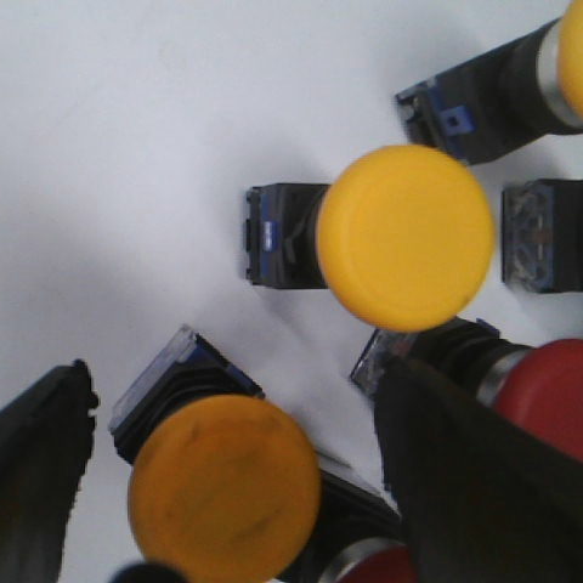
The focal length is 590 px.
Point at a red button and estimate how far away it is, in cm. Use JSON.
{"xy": [561, 394], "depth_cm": 12.9}
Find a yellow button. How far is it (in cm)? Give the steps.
Location: (224, 492)
Opposite edges: (129, 489), (320, 489)
Apparent size = 320 - 129 = 191 px
Physical size: about 3.7 cm
Distance = focal length * physical size / apparent size = 590 * 3.7 / 191 = 11.4 cm
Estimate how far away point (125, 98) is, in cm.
18.1
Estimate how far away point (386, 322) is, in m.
0.121
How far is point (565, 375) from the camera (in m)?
0.129
